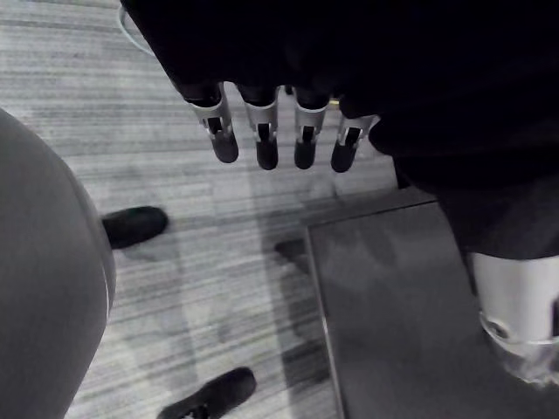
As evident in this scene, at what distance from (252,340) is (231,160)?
1.848 ft

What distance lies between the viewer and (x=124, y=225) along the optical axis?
0.531 m

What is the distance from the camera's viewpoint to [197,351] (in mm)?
575

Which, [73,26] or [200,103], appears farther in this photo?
[73,26]

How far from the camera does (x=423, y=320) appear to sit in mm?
253

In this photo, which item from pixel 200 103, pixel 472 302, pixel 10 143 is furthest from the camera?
pixel 472 302

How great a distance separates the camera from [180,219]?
60.1 cm

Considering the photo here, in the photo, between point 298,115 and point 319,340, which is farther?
point 319,340

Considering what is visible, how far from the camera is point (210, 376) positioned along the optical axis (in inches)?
22.71

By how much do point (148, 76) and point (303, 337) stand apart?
0.731 meters

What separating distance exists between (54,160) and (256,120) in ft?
0.530

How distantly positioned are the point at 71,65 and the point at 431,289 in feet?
2.573

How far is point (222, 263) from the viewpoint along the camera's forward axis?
0.619 metres

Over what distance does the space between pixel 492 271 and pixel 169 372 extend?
64.6cm

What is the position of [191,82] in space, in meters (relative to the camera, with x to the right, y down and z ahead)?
(-0.031, -0.044, 0.086)

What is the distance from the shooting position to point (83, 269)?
17.7cm

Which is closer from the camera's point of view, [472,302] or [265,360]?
[472,302]

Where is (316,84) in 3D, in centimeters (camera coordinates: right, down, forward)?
(0.8, -3.6, 7.2)

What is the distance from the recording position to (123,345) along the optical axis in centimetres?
53.3

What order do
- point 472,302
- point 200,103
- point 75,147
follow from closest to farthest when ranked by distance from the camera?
1. point 200,103
2. point 472,302
3. point 75,147

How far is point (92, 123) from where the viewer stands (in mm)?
566

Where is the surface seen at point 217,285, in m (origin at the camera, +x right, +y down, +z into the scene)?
(-0.160, 0.157, 0.608)

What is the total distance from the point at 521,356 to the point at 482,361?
0.553ft
